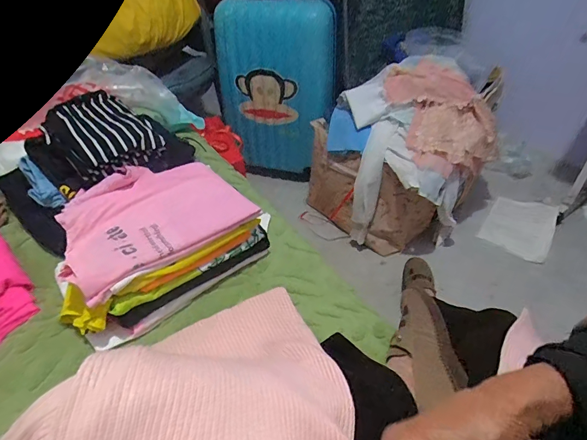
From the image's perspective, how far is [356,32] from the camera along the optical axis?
4.469ft

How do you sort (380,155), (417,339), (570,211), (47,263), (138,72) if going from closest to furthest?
(417,339) → (47,263) → (138,72) → (380,155) → (570,211)

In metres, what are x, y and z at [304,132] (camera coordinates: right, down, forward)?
(0.040, -0.311, 1.345)

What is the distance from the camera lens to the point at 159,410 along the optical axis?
0.292m

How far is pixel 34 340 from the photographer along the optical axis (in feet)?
1.782

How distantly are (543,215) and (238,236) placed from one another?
1.214 m

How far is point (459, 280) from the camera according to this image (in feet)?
4.109

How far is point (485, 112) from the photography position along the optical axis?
1121 millimetres

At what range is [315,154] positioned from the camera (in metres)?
1.208

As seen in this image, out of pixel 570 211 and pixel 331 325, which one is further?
pixel 570 211

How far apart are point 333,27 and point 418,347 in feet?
3.195

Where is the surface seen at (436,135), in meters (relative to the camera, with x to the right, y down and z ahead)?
(0.383, -0.226, 1.009)

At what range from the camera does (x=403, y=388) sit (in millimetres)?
475

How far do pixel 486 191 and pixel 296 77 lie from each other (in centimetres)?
82.2

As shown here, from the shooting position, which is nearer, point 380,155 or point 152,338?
point 152,338

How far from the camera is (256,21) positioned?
111.3 centimetres

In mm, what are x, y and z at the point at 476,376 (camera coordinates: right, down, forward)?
(285, 244, 588)

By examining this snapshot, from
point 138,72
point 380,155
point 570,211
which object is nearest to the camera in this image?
point 138,72

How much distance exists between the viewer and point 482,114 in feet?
3.628

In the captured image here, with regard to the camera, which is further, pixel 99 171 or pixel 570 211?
pixel 570 211

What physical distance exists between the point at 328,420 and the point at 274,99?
108.5cm

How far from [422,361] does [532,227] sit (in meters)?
1.046

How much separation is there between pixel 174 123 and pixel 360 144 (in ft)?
1.620
